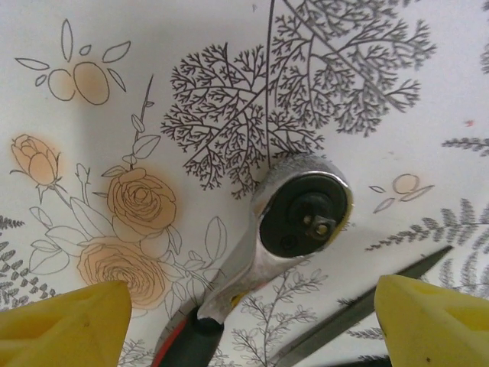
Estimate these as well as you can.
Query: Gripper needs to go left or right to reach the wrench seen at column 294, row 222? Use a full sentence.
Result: Horizontally, the wrench seen at column 294, row 222 is offset from the gripper to the right.
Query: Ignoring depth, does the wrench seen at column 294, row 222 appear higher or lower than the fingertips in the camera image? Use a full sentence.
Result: In the camera image, the wrench seen at column 294, row 222 appears higher than the fingertips.
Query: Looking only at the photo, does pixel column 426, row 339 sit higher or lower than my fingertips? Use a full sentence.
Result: Pixel column 426, row 339 is lower in the photo.
